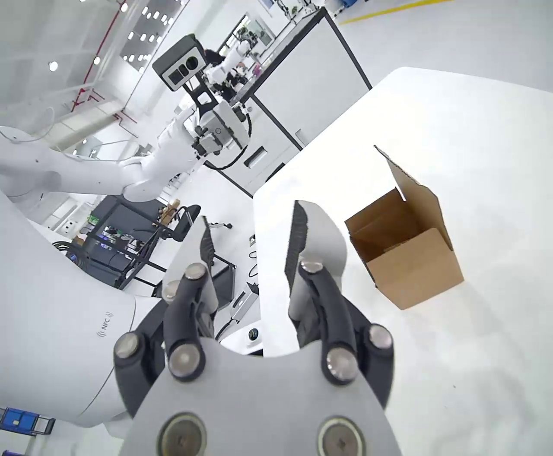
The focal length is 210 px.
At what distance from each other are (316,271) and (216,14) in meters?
7.260

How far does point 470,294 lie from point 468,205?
12.1cm

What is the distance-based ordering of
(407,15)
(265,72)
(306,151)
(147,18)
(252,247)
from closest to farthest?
(306,151), (265,72), (252,247), (407,15), (147,18)

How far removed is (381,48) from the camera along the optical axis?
2229mm

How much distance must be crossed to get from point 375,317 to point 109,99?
8.143 meters

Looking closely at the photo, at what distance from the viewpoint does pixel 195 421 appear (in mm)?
50

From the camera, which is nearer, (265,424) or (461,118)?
(265,424)

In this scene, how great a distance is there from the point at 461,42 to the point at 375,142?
6.173 feet

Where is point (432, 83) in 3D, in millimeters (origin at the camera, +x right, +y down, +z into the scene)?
(365, -311, 423)

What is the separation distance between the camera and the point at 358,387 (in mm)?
56

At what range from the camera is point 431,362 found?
0.208 metres

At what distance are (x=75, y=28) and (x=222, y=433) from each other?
764.5 cm

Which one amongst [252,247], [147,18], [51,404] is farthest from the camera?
[147,18]

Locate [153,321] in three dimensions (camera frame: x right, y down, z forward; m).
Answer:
(-0.043, 0.037, 0.077)

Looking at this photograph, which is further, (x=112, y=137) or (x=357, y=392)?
(x=112, y=137)

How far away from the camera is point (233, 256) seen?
6.790 ft

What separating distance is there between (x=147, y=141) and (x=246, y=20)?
426.5cm

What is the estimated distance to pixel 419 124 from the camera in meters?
0.395

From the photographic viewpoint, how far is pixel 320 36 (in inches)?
27.11

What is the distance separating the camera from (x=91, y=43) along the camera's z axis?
4.875 meters

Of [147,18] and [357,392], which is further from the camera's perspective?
[147,18]

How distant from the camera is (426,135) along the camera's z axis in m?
0.368

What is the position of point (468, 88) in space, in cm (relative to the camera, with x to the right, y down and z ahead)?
(37.6, -25.4, 34.8)
